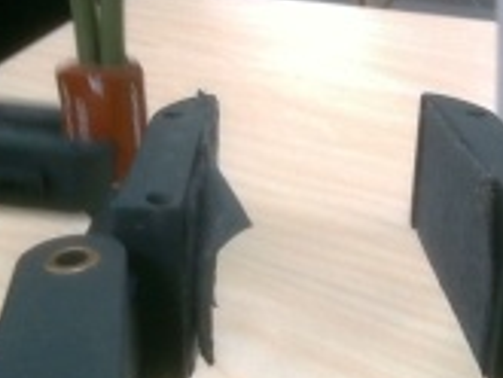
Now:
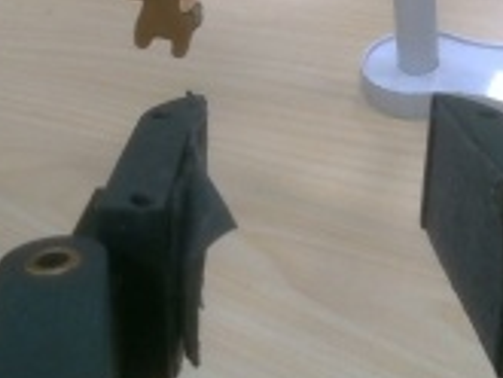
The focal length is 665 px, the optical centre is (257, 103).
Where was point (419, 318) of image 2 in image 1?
out of view
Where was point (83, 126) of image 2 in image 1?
hidden
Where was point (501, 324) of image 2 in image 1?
on the gripper
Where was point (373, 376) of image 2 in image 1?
out of view
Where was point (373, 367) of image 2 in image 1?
out of view
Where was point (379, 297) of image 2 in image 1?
out of view
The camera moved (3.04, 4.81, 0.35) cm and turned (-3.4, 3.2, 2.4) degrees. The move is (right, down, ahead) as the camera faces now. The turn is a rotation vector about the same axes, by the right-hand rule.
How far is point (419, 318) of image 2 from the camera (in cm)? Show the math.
Match in image 1: out of view, so can't triangulate
Depth by eye ~ 23.4 cm
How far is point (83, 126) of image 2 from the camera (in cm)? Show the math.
Match in image 1: hidden, so can't triangulate
Depth by eye ~ 36.2 cm
